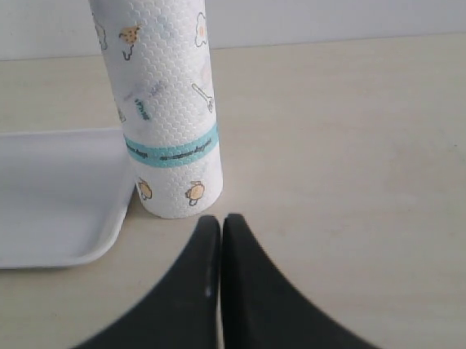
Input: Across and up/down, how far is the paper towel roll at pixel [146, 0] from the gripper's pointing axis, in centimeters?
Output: Left by 4.7 cm, up by 6.4 cm
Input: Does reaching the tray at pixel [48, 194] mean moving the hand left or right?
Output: Left
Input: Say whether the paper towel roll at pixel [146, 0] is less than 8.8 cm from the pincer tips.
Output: No
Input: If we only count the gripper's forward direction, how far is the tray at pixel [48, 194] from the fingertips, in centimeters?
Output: 26.1 cm
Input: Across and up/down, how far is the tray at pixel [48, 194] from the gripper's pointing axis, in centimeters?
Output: Left by 17.2 cm, down by 12.4 cm
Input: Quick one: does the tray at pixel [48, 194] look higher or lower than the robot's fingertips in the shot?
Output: Higher
